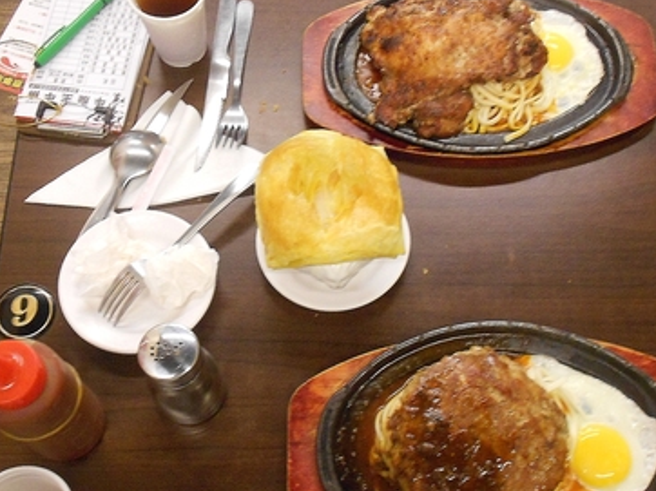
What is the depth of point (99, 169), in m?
0.750
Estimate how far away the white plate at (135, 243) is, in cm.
68.6
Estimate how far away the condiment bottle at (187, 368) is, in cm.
62.6
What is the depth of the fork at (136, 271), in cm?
68.4
